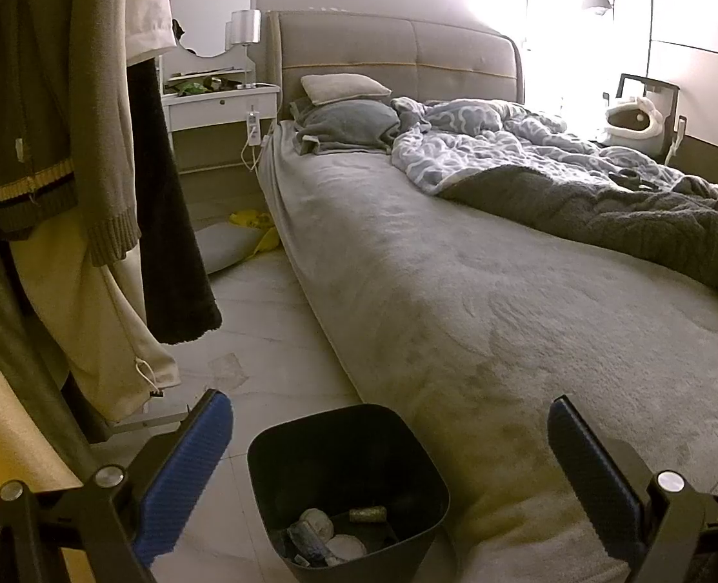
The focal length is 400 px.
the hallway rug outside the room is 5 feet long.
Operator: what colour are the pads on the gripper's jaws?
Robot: the pads are blue.
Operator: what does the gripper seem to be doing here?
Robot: it seems to be tidying up the bedroom, perhaps dropping rubbish in the bin.
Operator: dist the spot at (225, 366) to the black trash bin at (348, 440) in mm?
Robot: Estimated: 581 mm.
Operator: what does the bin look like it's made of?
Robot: dark plastic
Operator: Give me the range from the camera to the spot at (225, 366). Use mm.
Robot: About 1030 mm.
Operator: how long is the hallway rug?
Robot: 5 feet
